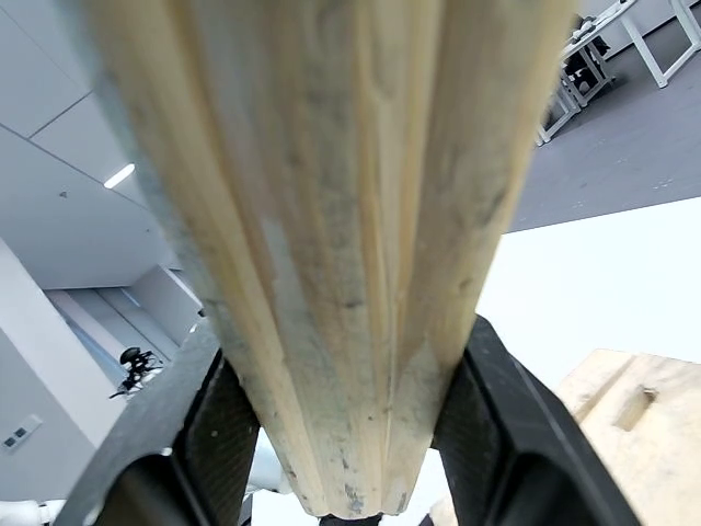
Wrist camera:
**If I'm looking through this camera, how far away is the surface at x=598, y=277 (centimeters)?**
41.3 cm

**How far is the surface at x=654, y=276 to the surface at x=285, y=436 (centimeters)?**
44.1 cm

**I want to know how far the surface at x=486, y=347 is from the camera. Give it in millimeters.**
65 mm

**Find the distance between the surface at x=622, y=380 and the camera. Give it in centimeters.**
26.2 cm

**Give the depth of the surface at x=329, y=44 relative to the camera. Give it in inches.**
1.4 in

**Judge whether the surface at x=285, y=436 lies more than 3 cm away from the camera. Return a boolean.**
true

